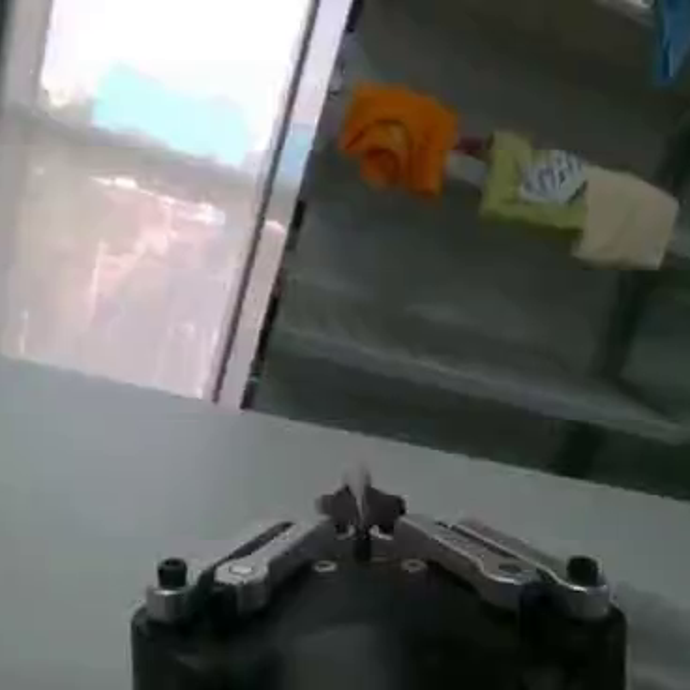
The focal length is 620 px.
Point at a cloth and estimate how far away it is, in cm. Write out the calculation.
Pixel: (400, 128)
Opposite edges: (344, 124), (447, 153)
Size in pixels = sqrt((447 - 344)^2 + (153 - 124)^2) = 107 px
Actual size ≈ 17.7 cm
Distance = focal length * actual size / size in pixels = 620 * 17.7 / 107 = 102.6 cm
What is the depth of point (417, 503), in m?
0.453
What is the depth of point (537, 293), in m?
1.533
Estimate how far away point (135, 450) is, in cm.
40.5
